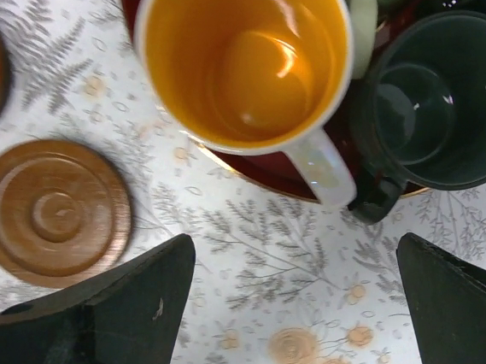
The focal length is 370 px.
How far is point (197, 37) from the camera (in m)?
0.17
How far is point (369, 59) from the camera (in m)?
0.20
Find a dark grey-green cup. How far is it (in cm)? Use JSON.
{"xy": [443, 114], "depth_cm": 27.0}
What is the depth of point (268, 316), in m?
0.29
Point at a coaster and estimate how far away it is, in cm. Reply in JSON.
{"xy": [53, 202], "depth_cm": 26.6}
